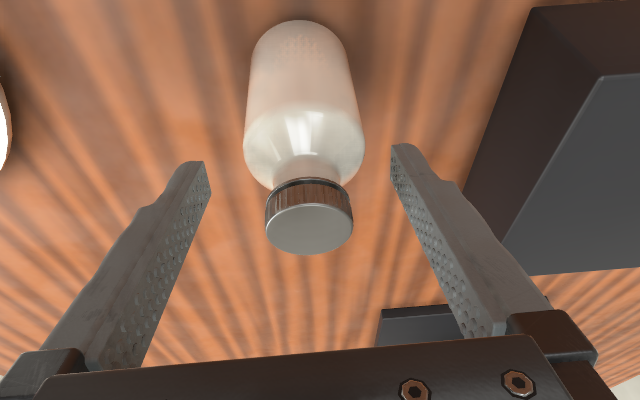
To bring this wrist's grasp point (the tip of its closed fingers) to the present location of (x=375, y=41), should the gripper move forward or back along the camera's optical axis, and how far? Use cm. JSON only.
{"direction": "forward", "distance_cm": 4.5}

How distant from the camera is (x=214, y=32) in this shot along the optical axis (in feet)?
0.664

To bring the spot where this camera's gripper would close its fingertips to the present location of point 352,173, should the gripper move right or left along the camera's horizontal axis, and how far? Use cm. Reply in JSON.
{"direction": "right", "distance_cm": 2.4}

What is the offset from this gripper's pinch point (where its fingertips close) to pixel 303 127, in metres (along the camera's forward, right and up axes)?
(-0.018, 0.003, 0.015)

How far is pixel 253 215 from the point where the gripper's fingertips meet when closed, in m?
0.167

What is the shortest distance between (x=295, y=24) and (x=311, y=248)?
0.387 feet

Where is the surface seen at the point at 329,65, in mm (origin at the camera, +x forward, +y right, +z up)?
(174, 4, 62)

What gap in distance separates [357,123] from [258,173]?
1.90 inches

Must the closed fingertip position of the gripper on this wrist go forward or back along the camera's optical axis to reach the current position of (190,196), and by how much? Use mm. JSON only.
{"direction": "back", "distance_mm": 26}

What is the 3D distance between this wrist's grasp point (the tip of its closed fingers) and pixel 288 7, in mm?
91

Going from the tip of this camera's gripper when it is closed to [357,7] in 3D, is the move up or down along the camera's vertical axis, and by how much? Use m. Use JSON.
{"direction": "up", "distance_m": 0.088}

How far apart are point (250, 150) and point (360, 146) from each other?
0.048 metres

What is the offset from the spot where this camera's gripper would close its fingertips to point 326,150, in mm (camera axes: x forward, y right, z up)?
(-15, 12, 6)

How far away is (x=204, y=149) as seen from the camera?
26.5cm

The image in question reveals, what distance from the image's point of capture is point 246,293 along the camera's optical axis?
0.435 m

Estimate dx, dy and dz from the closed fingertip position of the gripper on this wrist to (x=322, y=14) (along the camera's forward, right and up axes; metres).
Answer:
(0.032, 0.011, 0.085)

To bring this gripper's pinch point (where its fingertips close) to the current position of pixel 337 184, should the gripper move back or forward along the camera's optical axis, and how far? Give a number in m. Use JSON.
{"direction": "back", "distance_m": 0.025}

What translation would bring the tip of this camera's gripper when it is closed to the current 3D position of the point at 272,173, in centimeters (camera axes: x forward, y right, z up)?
(-1.1, -1.1, -0.3)

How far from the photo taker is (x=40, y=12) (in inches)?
7.44

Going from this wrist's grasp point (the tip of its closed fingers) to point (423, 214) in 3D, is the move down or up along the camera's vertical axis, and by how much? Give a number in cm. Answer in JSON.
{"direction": "down", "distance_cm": 1.8}
